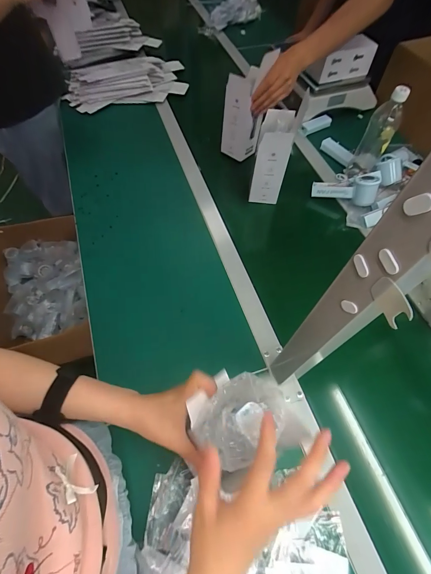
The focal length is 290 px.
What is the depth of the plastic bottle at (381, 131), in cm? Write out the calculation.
Edge pixels: (403, 84), (357, 175)
Physical size ≈ 24.8 cm
Apparent size = sqrt((403 - 357)^2 + (175 - 84)^2) = 102 px
Depth = focal length * physical size / apparent size = 290 * 24.8 / 102 = 70.5 cm
